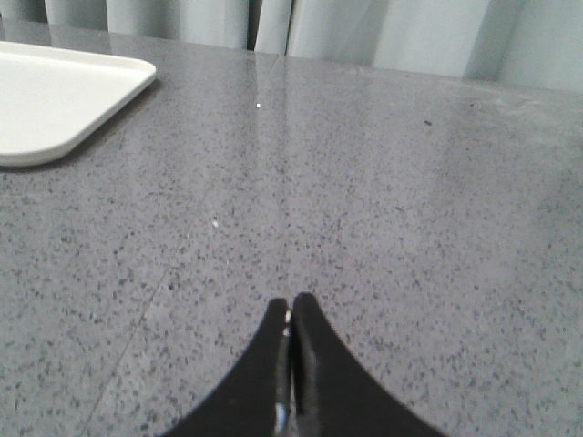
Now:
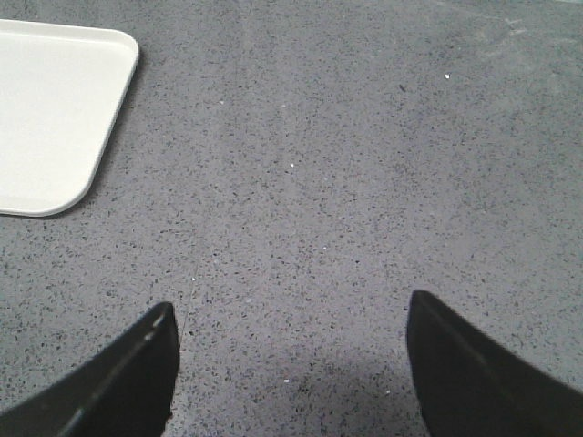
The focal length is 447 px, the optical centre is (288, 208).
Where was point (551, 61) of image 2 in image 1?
[576, 121]
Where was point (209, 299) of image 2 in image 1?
[201, 256]
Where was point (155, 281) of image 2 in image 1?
[131, 233]
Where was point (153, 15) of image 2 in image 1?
[175, 65]
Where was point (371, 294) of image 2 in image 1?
[424, 269]
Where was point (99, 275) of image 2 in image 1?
[58, 222]
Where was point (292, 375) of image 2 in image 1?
hidden
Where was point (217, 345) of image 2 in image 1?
[206, 303]
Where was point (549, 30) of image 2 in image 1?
[566, 104]
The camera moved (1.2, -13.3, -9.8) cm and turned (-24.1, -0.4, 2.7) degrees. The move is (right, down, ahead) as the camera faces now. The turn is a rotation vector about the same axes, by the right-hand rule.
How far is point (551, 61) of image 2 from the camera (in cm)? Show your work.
In image 1: (576, 121)
Lens distortion: small
Without the rotation = (576, 121) rotated by (24.1, 0.4, -2.7) degrees = (631, -126)
Parallax in y = -126 − 61 = -187 px
Pixels from centre = -126 − 208 = -334 px
Depth = (focal length × move down − pixels from centre × move ahead) ÷ parallax = (447 × (-13.3) − (-334) × (-9.8)) ÷ (-187) = (-5945.1 − 3273.2) ÷ (-187) = -9218.3 ÷ (-187) = 49.3 cm
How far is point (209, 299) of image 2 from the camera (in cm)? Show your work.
In image 1: (201, 256)
Lens distortion: small
Without the rotation = (201, 256) rotated by (24.1, 0.4, -2.7) degrees = (198, 67)
Parallax in y = 67 − 299 = -232 px
Pixels from centre = 67 − 208 = -141 px
Depth = (focal length × move down − pixels from centre × move ahead) ÷ parallax = (447 × (-13.3) − (-141) × (-9.8)) ÷ (-232) = (-5945.1 − 1381.8) ÷ (-232) = -7326.9 ÷ (-232) = 31.6 cm
